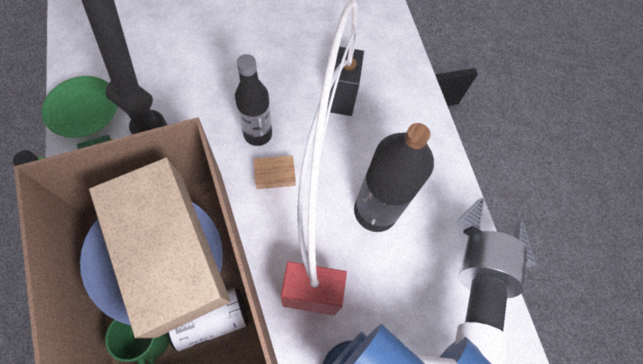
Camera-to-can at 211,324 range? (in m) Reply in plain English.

The range from the camera to the can at 211,324 is 0.674 m.

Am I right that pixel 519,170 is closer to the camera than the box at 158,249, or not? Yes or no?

No.

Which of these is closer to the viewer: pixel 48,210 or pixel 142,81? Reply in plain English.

Between pixel 48,210 and pixel 142,81, the one more in the foreground is pixel 48,210.

